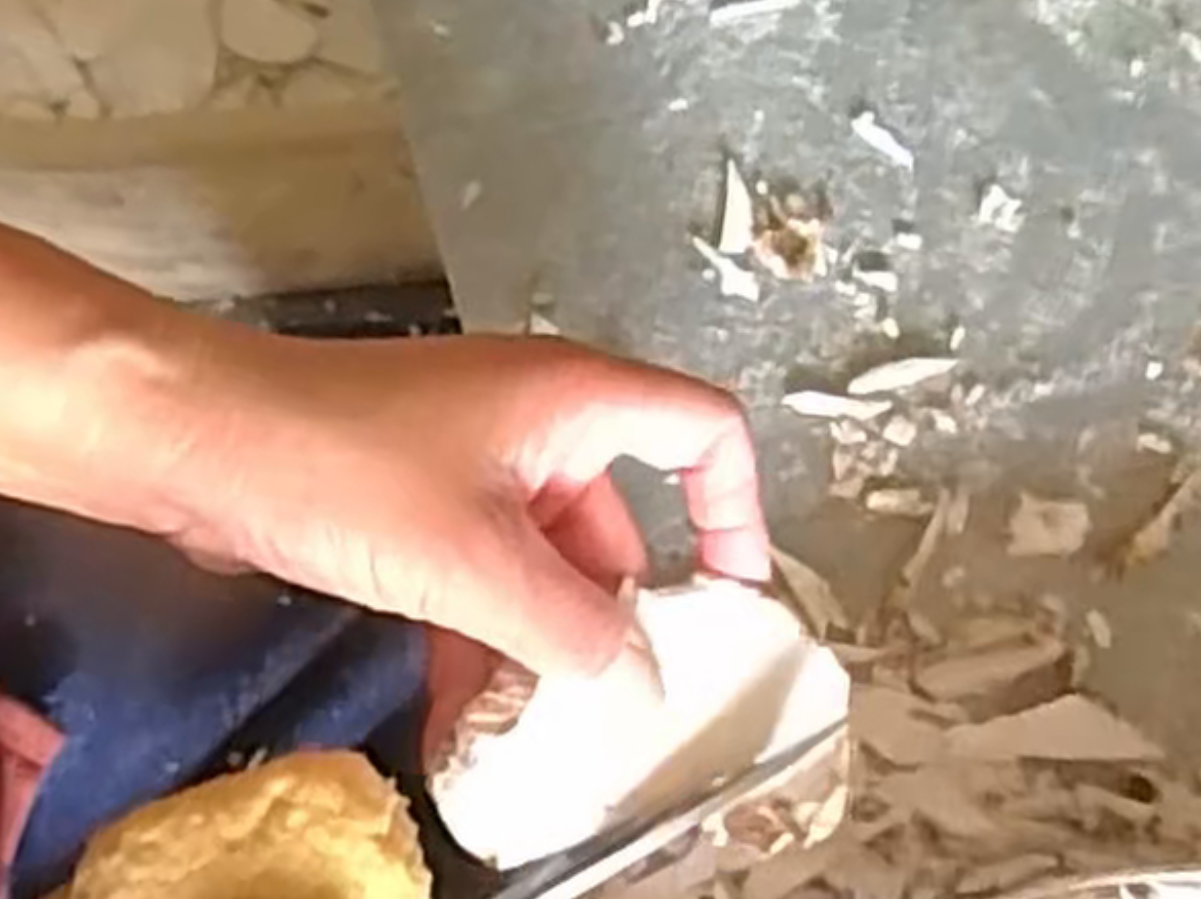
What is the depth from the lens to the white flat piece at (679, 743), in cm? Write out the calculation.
Opposite edges: (440, 822), (807, 626)
True span across the line of sight ≈ 8.8 cm
Span in pixels = sqrt((807 - 440)^2 + (822 - 626)^2) = 416 px
Focal length ≈ 1570 px
Depth = focal length * true span / span in pixels = 1570 * 8.8 / 416 = 33.2 cm
